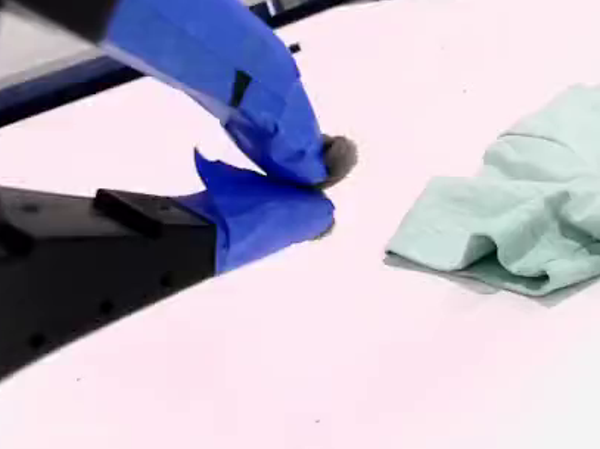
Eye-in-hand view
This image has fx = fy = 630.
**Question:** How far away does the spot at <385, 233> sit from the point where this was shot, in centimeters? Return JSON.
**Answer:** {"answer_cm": 25.7}

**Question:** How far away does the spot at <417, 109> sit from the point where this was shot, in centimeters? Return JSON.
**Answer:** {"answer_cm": 41.6}

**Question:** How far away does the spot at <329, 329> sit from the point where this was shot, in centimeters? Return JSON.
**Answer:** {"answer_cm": 19.8}

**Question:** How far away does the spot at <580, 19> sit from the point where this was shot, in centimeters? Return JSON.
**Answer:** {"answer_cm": 48.7}

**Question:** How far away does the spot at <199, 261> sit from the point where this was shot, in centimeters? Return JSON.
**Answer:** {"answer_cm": 9.1}

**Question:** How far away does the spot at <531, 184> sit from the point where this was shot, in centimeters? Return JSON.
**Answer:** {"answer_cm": 20.5}

